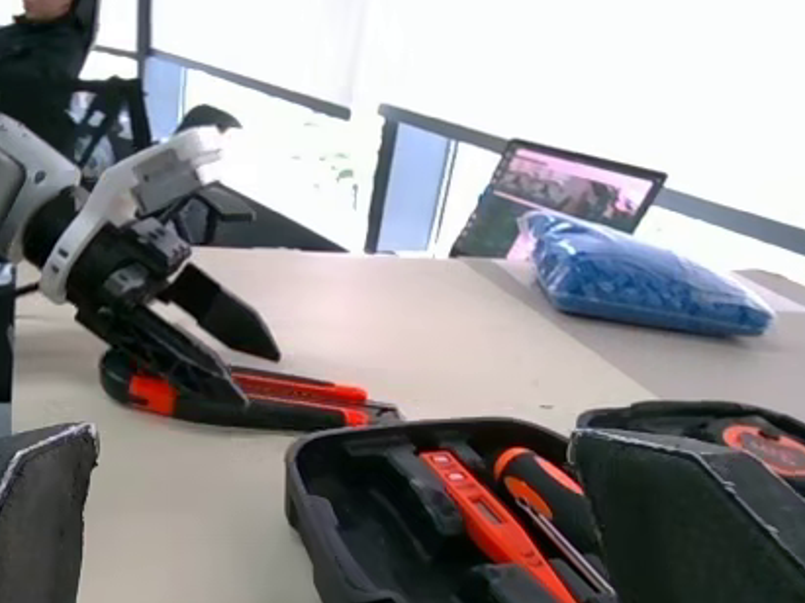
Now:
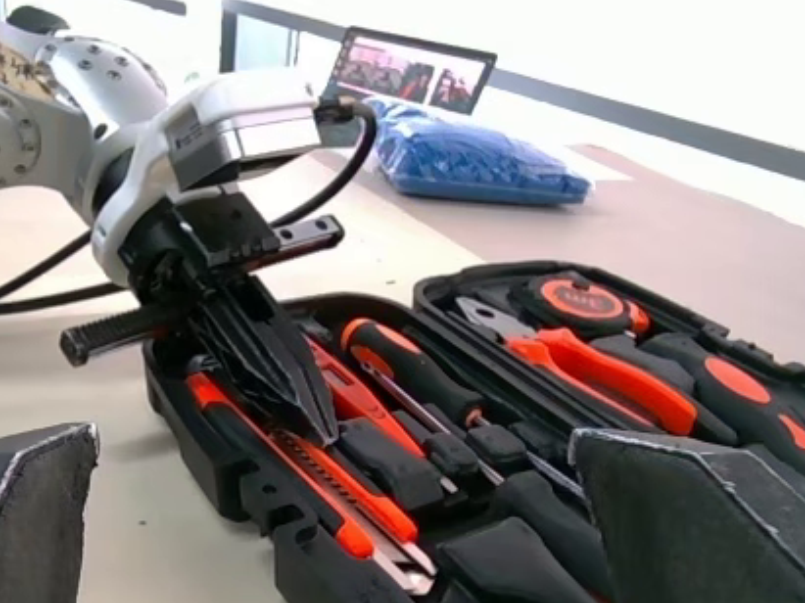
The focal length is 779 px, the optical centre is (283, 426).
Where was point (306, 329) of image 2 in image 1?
[457, 454]
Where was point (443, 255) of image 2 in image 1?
[606, 383]
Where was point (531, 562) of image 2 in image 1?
out of view
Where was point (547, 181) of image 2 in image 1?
[723, 310]
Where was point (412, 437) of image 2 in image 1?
[571, 593]
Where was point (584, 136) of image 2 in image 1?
[759, 262]
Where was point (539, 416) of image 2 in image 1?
hidden
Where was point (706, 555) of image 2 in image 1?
on the gripper
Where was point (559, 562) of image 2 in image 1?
out of view
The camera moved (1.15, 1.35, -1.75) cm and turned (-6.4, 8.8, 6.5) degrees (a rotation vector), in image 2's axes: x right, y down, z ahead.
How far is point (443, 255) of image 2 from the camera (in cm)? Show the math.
Match in image 1: (606, 383)
Lens distortion: small
With the camera's turn undone = (606, 383) rotated by (6.4, -8.8, -6.5) degrees = (466, 270)
Disparity in x = 466 − 443 = 23 px
Pixels from centre = 466 − 283 = 183 px
Depth = (focal length × move right − pixels from centre × move ahead) ÷ disparity = (779 × 1.15 − 183 × (-1.75)) ÷ 23 = (895.85 − (-320.25)) ÷ 23 = 1216.1 ÷ 23 = 52.9 cm
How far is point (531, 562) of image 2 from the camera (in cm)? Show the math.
Match in image 1: out of view, so can't triangulate
Depth ≈ 23.7 cm
